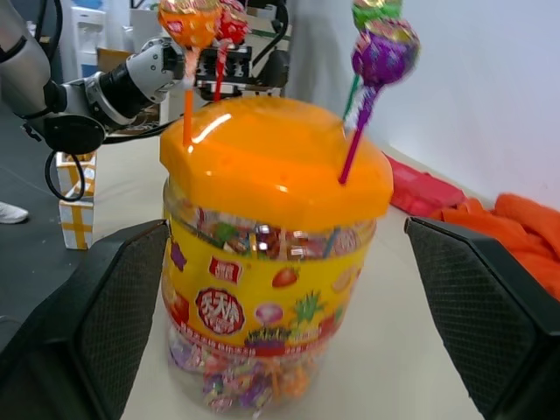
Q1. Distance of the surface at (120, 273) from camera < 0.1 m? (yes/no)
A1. yes

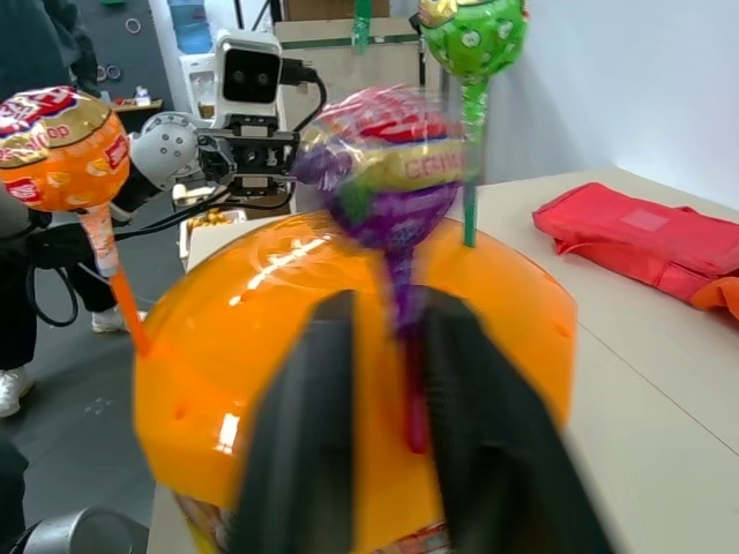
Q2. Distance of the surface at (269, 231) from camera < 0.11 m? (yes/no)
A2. no

